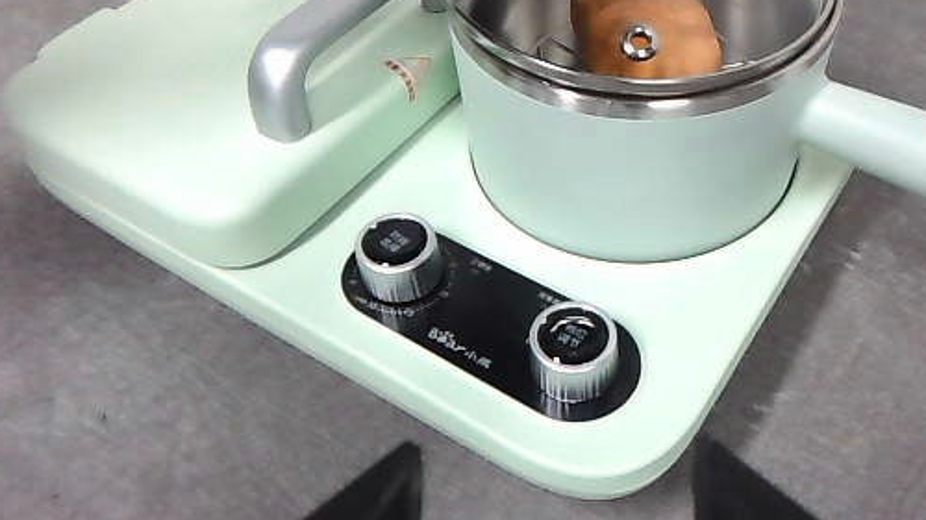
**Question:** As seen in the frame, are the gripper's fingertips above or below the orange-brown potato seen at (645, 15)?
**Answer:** below

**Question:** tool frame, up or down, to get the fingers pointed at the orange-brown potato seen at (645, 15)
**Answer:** up

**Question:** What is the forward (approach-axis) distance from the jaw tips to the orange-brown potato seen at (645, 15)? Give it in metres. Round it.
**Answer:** about 0.23 m

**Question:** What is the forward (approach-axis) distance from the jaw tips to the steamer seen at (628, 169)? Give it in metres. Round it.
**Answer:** about 0.20 m

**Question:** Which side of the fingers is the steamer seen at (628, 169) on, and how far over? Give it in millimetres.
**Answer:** 28 mm to the right

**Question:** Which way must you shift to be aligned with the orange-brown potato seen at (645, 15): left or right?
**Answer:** right

